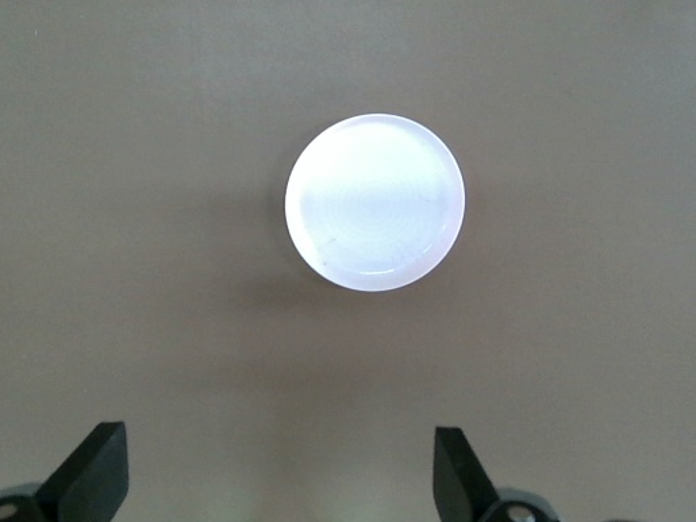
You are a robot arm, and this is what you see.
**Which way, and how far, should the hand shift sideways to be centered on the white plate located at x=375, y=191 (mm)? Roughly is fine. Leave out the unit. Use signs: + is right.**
+73

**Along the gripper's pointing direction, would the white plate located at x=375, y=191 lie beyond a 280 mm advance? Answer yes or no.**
Yes.

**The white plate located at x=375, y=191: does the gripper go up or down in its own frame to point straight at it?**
up

